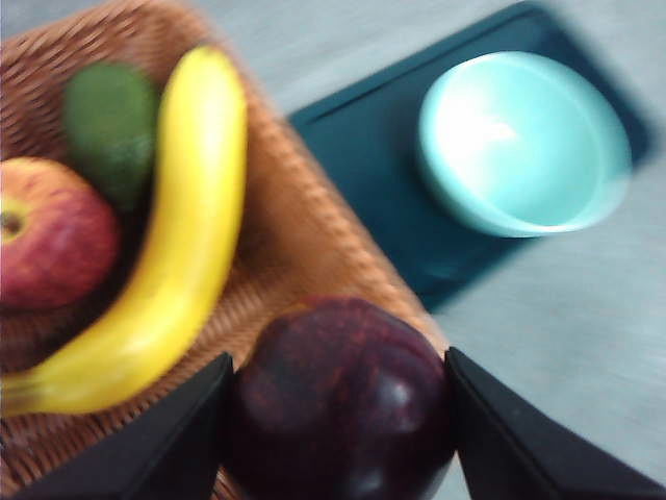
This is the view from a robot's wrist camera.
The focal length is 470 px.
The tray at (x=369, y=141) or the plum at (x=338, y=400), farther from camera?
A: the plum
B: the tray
B
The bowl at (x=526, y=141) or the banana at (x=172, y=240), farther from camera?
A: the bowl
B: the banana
A
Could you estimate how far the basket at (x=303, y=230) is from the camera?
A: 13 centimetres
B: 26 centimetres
B
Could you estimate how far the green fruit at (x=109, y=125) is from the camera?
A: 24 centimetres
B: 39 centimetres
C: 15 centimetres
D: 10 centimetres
A
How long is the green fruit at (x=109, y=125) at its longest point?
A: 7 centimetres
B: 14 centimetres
A
